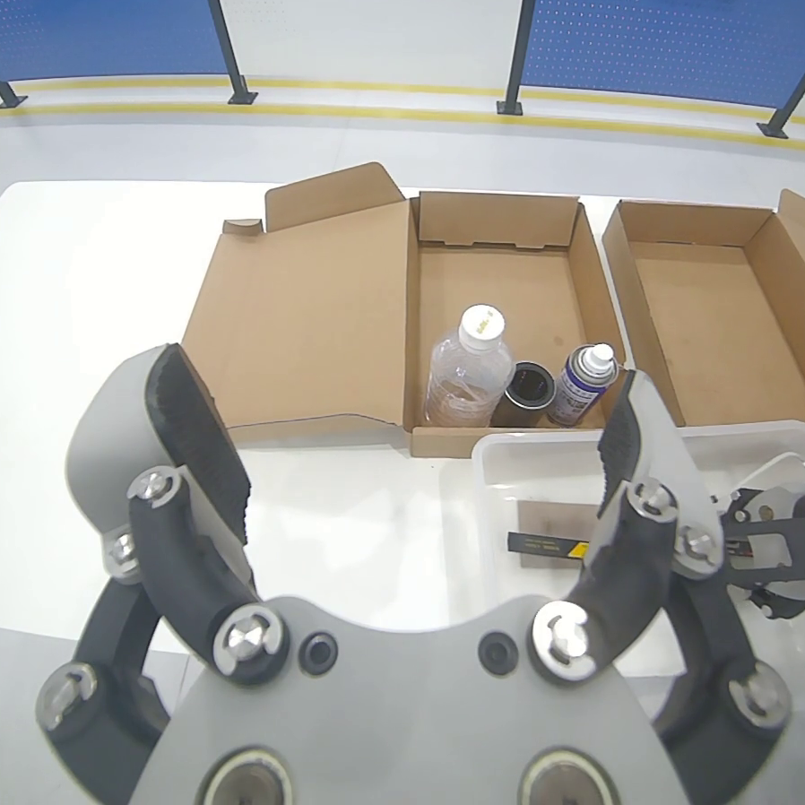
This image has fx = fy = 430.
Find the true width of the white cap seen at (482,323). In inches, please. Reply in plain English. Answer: Something like 1.2 inches.
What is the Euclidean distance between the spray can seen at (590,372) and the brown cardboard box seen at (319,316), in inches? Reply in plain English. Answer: Close to 11.1 inches.
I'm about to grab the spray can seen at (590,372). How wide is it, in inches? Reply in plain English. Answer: About 1.6 inches, judging by the image.
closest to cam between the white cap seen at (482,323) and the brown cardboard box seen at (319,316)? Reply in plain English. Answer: Going with the white cap.
